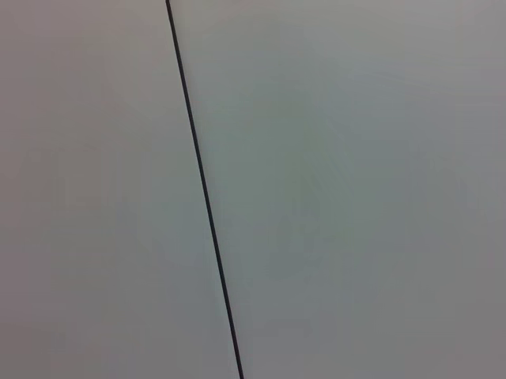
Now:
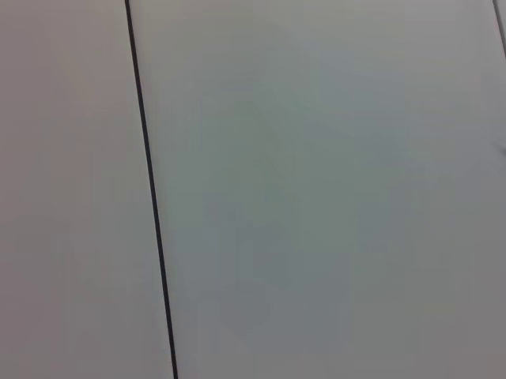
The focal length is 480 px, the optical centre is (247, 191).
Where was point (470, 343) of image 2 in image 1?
out of view
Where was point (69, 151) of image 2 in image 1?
[130, 149]
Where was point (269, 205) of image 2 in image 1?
[311, 186]
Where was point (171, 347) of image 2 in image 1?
[231, 319]
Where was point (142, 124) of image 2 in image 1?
[191, 121]
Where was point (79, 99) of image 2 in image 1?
[136, 103]
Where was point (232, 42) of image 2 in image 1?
[266, 42]
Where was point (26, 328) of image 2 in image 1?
[103, 305]
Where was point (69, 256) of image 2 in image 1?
[136, 240]
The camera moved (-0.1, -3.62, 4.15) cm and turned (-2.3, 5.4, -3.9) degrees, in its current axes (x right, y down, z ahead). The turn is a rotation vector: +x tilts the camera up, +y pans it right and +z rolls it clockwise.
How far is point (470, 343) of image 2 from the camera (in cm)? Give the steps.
In image 1: out of view, so can't triangulate
Depth by eye: about 47.5 cm
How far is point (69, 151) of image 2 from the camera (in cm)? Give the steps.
In image 1: (130, 149)
Lens distortion: small
Corrected for the turn = (130, 149) rotated by (2.3, -5.4, 3.9) degrees = (84, 118)
Parallax in y = 118 - 151 = -33 px
Pixels from centre = 118 - 191 = -73 px
Depth = (focal length * move down - pixels from centre * move ahead) / parallax = (480 * (-3.62) - (-73) * 4.15) / (-33) = (-1737.6 - (-302.95)) / (-33) = -1434.65 / (-33) = 43.5 cm
